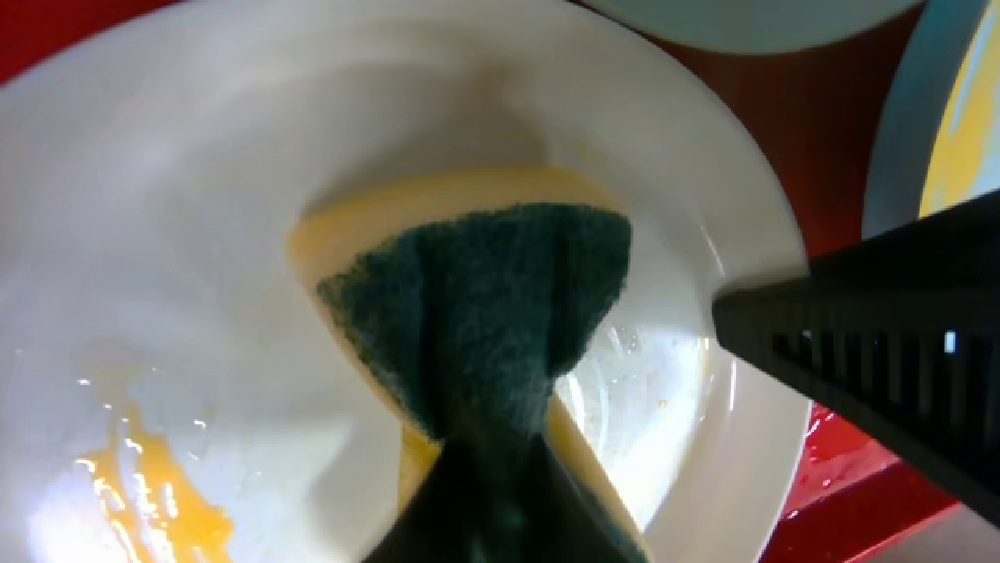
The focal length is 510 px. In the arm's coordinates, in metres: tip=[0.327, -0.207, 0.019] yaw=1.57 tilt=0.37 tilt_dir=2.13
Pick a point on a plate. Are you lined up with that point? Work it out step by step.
Plate: at (199, 437)
Spot straight below the gripper: (495, 462)
Gap right in the image ≈ -0.055 m
Gap up in the image ≈ 0.002 m
Image right, in the arm's axes = (cos(yaw), sin(yaw)) = (cos(1.57), sin(1.57)) = (0.001, 1.000)
Image up, in the arm's axes = (-sin(yaw), cos(yaw)) = (-1.000, 0.001)
Move = gap right × image right + gap up × image up = -0.055 × (0.001, 1.000) + 0.002 × (-1.000, 0.001) = (-0.002, -0.055) m
Goal = tip + move = (0.327, -0.207) + (-0.002, -0.055) = (0.325, -0.262) m
Distance to move = √((-0.002)² + (-0.055)²) = 0.055 m
Lined up (within 0.02 m)? 0.055 ≥ 0.02, so no
